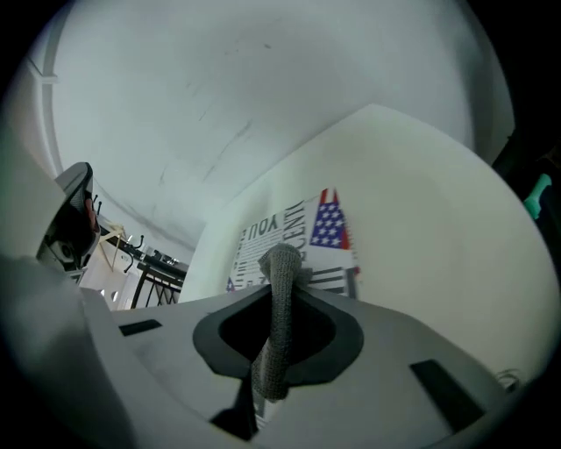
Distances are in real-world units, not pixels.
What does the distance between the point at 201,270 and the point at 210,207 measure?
262mm

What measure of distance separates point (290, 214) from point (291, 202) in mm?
78

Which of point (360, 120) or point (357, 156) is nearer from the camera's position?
point (357, 156)

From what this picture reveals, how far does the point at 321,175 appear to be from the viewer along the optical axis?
216mm

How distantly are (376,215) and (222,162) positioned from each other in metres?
0.411

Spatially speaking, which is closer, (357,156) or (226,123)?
(357,156)

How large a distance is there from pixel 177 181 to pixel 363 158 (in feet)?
1.871

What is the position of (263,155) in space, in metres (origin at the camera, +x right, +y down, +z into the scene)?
(-0.053, -0.188, 0.352)

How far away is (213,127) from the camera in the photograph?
0.289m

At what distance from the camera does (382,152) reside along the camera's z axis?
0.499 ft

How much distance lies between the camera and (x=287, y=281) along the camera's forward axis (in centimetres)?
9.3

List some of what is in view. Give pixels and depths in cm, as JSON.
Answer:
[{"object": "cloth", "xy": [282, 262], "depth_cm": 9.8}]

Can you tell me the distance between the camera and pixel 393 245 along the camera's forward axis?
10.0cm

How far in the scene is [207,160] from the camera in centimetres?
35.9

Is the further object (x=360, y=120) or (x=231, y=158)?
(x=231, y=158)

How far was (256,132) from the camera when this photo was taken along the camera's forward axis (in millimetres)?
305

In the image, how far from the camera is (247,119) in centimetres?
28.0

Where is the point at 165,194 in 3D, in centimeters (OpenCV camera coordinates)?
(-49.9, -11.8, 45.3)
